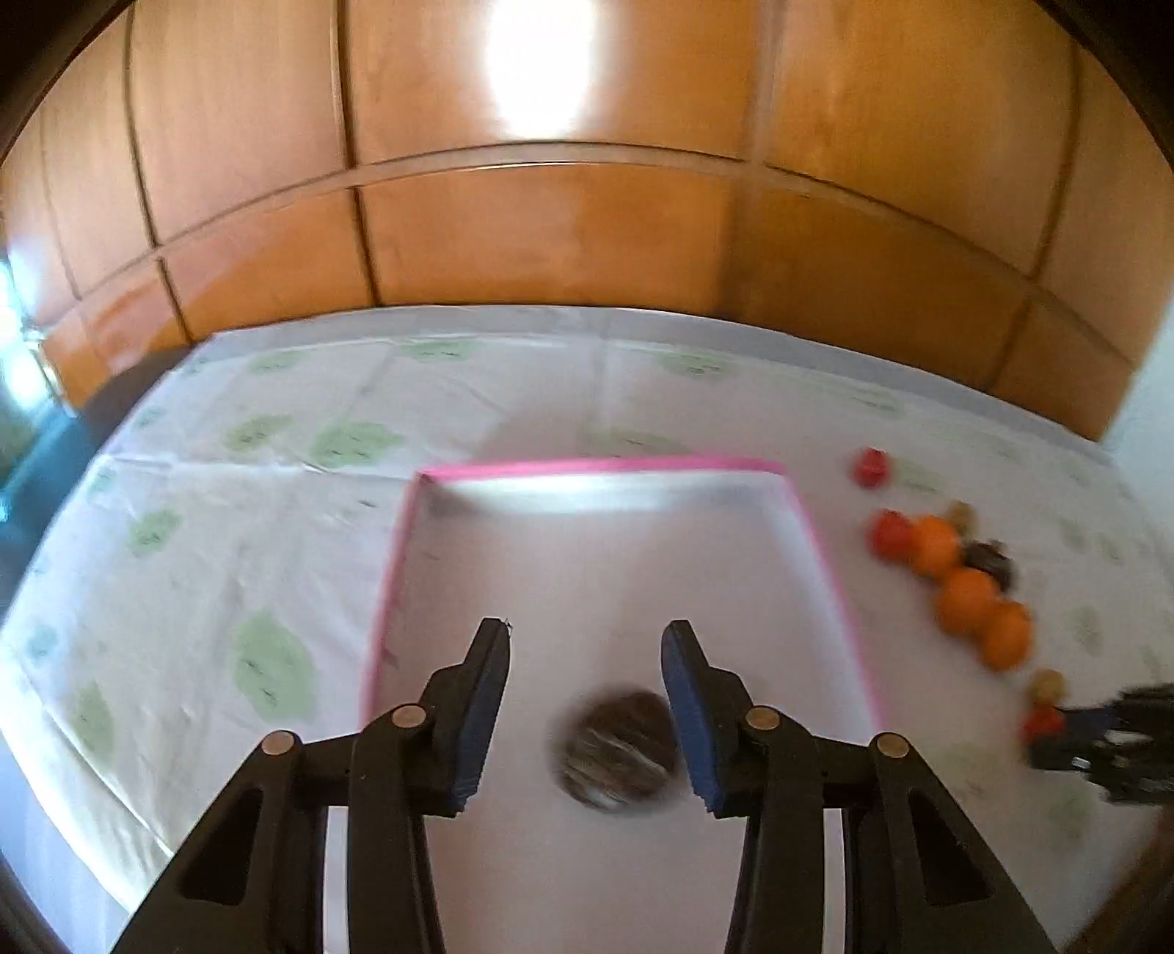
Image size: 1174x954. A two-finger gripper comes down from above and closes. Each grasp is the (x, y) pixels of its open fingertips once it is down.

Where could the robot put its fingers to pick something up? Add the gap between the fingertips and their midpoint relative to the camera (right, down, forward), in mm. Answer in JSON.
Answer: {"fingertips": [[847, 465], [892, 478]], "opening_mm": 39, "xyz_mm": [195, -27, 261]}

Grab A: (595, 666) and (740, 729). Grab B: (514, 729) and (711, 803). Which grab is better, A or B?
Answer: B

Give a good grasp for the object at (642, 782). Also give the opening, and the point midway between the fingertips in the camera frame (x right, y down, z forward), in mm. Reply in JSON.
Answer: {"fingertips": [[542, 718], [692, 795]], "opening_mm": 63, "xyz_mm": [12, 90, 145]}

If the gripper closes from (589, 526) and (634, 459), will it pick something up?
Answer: Yes

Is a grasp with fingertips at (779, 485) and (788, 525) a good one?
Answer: No

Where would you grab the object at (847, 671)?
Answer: [[640, 528], [655, 455]]

